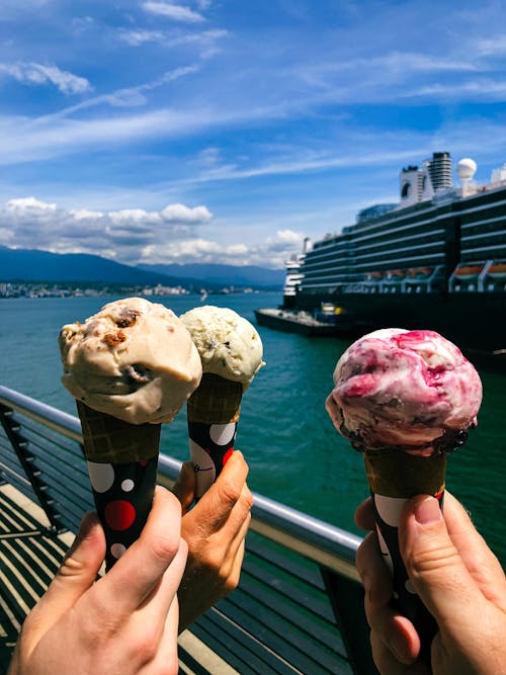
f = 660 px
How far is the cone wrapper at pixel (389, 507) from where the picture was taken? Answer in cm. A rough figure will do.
34
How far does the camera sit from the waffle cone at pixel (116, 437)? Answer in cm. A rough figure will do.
33
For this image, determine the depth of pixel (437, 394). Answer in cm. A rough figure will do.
33
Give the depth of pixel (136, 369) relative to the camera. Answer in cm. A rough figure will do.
32
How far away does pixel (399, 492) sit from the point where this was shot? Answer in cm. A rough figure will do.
34
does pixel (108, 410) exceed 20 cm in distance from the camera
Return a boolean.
True
